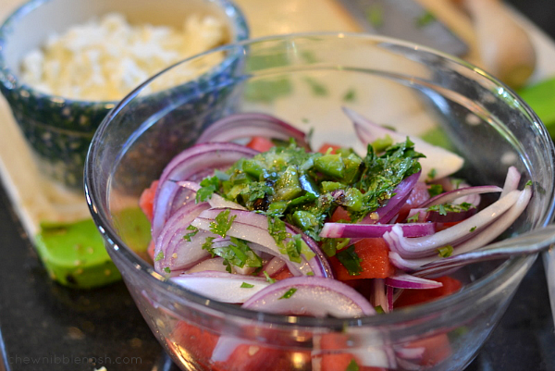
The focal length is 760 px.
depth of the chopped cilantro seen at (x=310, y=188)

0.274 metres.

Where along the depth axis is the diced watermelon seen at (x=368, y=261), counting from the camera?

0.262 metres.

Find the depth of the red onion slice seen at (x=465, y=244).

0.273 metres.

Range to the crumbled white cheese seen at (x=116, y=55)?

0.410 metres.

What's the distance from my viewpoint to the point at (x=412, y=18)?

0.500 metres.

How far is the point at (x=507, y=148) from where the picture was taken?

0.307 metres.

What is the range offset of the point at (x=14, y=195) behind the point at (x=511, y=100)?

0.081 metres.

